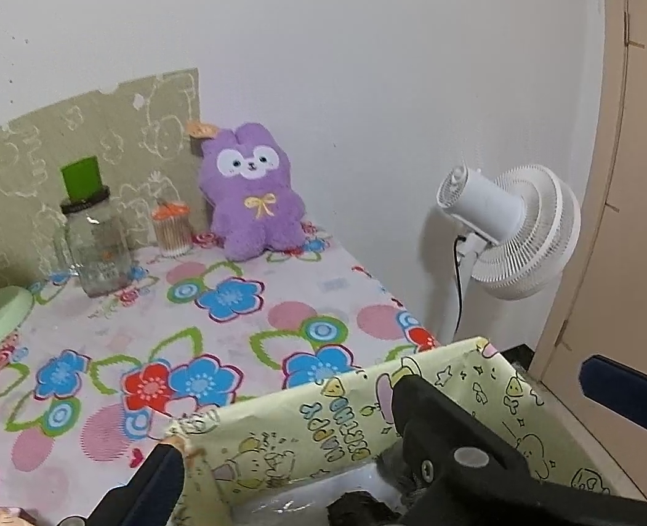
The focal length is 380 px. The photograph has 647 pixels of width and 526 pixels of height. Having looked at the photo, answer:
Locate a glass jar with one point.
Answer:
[95, 242]

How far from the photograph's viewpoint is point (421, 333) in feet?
1.238

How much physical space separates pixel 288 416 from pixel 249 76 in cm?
54.9

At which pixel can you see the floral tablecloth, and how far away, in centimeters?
(228, 347), 36.2 centimeters

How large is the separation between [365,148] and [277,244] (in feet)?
0.948

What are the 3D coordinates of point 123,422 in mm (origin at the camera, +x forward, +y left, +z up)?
(275, 176, -130)

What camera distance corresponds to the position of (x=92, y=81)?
0.454 m

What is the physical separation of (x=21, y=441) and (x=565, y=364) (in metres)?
1.434

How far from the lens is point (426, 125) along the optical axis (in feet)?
2.362

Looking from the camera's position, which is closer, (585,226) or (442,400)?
(442,400)

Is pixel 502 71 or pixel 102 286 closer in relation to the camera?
pixel 102 286

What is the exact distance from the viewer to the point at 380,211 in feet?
2.522

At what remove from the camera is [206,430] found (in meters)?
0.165

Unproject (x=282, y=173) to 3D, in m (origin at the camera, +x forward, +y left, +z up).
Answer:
(0.548, 0.059, 0.133)

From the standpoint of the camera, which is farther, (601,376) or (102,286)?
(102,286)

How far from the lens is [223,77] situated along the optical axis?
0.543 m

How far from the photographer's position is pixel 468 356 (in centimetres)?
21.6

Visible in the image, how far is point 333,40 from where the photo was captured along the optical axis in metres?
0.578

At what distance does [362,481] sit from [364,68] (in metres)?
0.644
